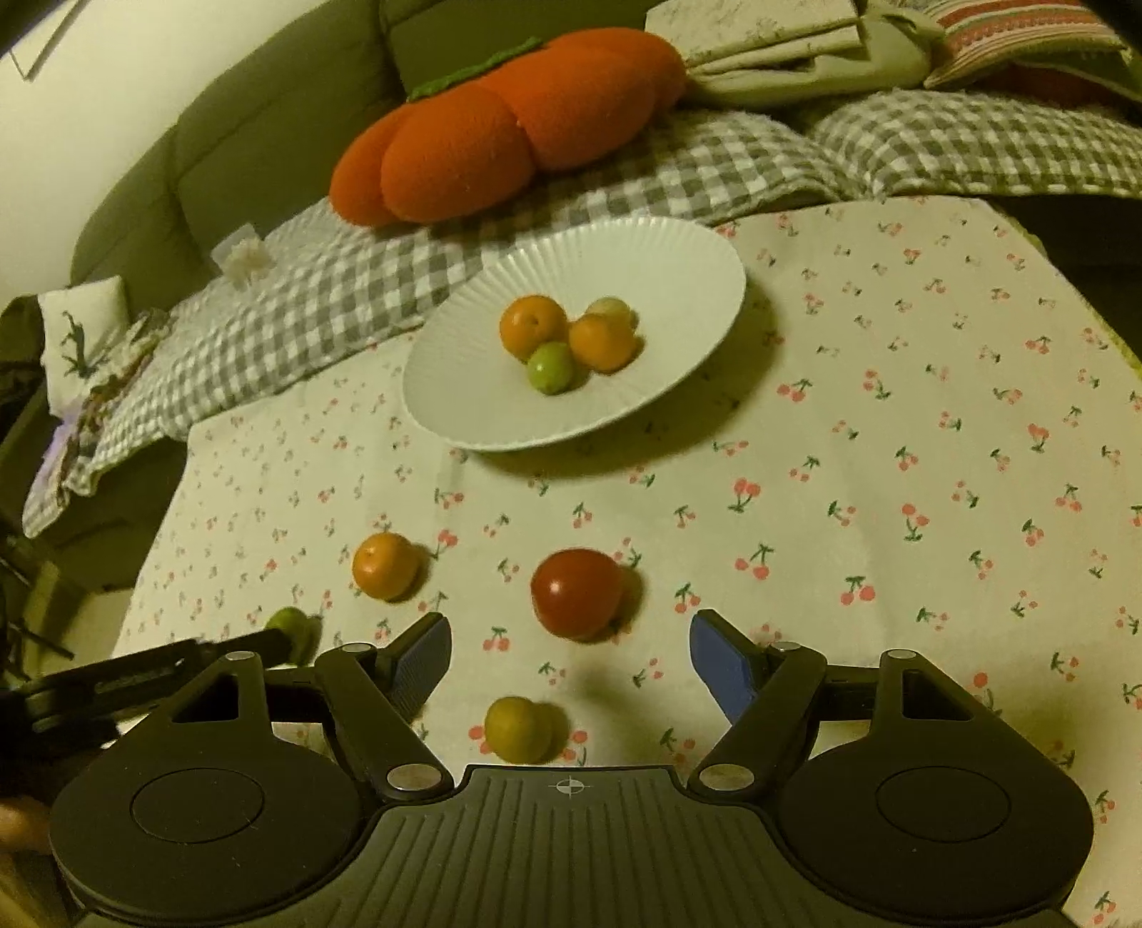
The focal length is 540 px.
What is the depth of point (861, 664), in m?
0.166
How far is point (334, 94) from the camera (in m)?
0.681
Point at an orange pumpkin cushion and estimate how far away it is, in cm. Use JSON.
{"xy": [499, 128], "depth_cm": 33.1}
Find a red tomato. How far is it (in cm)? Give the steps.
Pixel: (577, 592)
Edge pixels: (532, 574), (618, 611)
Span in the image = √((618 - 532)² + (611 - 574)²) = 94 px
Real span ≈ 3.6 cm
Depth = focal length · real span / span in the image = 540 · 3.6 / 94 = 20.7 cm
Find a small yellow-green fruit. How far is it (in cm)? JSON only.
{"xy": [514, 727], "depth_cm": 18.0}
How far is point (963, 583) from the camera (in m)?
0.165
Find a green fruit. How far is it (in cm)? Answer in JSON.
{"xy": [294, 629], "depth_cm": 26.0}
